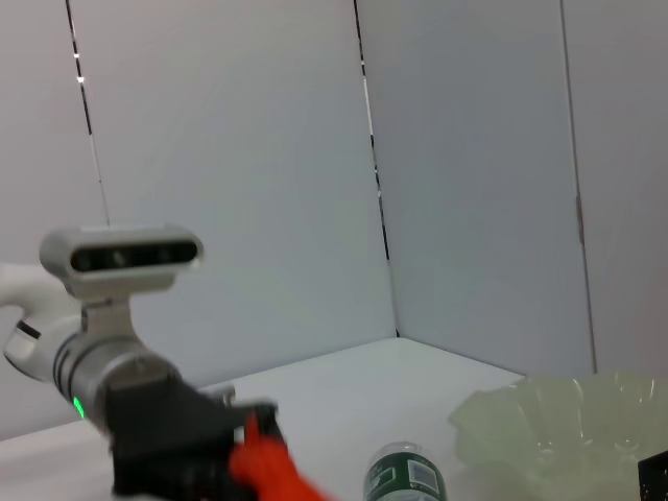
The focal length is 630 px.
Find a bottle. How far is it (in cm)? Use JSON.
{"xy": [407, 477], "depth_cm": 42.1}
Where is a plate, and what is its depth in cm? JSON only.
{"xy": [569, 416], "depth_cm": 55.6}
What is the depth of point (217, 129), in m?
0.891
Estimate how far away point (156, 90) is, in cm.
85.7
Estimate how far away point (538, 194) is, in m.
0.686
